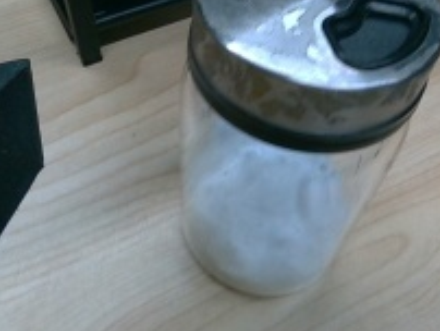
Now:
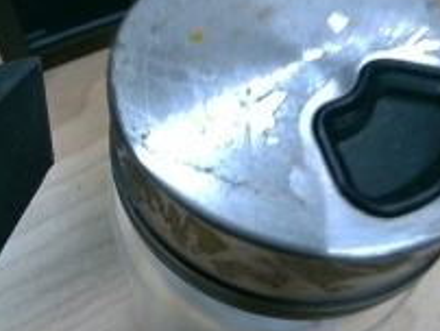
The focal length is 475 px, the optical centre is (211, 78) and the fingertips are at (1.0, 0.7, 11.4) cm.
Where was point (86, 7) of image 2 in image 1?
out of view
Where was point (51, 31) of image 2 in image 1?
[109, 12]
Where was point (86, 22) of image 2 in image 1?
[140, 5]
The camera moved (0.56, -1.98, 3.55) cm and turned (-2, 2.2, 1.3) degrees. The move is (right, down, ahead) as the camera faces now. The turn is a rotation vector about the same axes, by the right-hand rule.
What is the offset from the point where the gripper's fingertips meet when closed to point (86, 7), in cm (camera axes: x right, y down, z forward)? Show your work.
Match in image 1: out of view, so can't triangulate
Estimated depth ≈ 18.9 cm
Right of the camera = (x − centre x) × depth / focal length = (86 − 211) × 18.9 / 475 = -5.0 cm
Down from the camera = (y − centre y) × depth / focal length = (7 − 78) × 18.9 / 475 = -2.8 cm
From the fingertips = (right, down, depth) − fingertips = (-5.0, -2.8, 18.9) − (1.0, 0.7, 11.4) = (-6.0, -3.5, 7.5) cm
Between the fingers? no
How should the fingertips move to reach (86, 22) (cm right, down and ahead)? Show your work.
Match in image 1: (140, 5)
Lens distortion: small
Corrected for the turn = (140, 5) rotated by (2, -2.2, -1.3) degrees = (119, -11)
Disparity in x = 119 − 86 = 33 px
Pixels from centre = 119 − 211 = -92 px
Depth = (focal length × move right − pixels from centre × move ahead) / disparity = (475 × 0.56 − (-92) × 3.55) / 33 = (266 − (-326.6)) / 33 = 592.6 / 33 = 18.0 cm
Right of the camera = (x − centre x) × depth / focal length = (86 − 211) × 18.0 / 475 = -4.7 cm
Down from the camera = (y − centre y) × depth / focal length = (22 − 78) × 18.0 / 475 = -2.1 cm
From the fingertips = (right, down, depth) − fingertips = (-4.7, -2.1, 18.0) − (1.0, 0.7, 11.4) = (-5.7, -2.8, 6.6) cm
Between the fingers? no
